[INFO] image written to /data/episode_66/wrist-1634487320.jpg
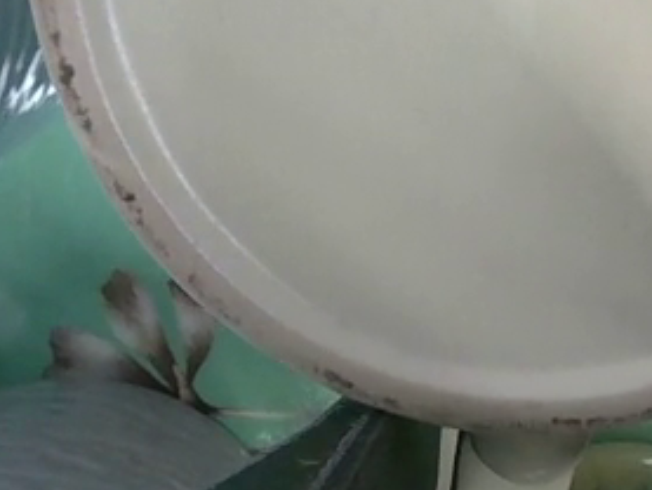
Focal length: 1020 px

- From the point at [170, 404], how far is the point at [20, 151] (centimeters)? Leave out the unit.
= 6.1
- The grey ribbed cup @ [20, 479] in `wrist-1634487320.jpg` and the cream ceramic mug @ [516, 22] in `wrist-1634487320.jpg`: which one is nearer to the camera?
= cream ceramic mug
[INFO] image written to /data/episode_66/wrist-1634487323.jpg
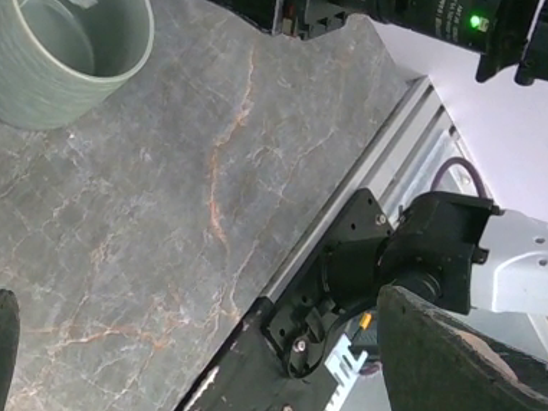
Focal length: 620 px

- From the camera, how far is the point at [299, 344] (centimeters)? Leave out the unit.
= 51.9
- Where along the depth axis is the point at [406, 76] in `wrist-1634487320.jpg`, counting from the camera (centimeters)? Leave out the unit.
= 10.2
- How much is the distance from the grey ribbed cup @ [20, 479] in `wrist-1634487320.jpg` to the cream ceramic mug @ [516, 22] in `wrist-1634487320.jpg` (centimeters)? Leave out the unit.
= 13.1
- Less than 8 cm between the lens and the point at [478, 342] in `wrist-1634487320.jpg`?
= no
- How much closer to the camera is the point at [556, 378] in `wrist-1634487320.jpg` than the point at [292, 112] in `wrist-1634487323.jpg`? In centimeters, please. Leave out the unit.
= 47.1
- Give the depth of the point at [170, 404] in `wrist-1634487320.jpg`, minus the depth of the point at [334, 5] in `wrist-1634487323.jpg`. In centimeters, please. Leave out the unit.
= -15.8
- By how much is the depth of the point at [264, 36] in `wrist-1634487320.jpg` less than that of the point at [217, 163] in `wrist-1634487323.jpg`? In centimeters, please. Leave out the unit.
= 39.9
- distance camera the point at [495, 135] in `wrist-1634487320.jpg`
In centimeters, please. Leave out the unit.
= 10.2
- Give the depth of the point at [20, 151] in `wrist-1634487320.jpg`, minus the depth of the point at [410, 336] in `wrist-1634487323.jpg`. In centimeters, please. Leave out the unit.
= 10.4
